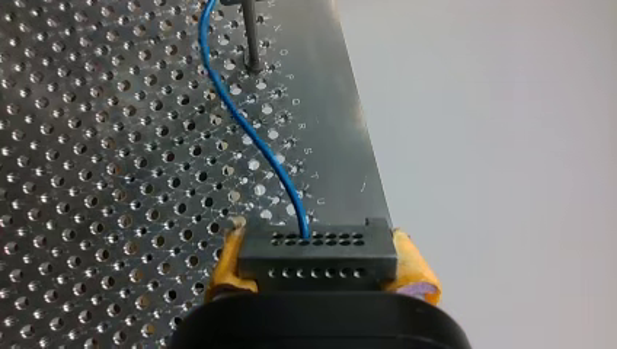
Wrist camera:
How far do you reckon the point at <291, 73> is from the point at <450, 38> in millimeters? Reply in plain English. The distance is about 131 millimeters.
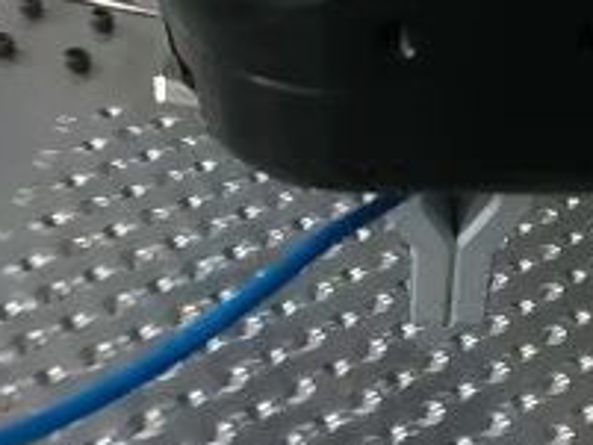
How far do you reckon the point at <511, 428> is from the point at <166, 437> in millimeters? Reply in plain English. The distance is about 102 millimeters.
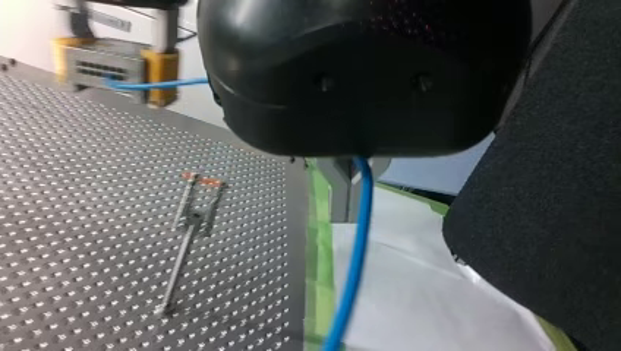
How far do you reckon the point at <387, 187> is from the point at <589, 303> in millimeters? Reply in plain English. The distance is about 406 millimeters.
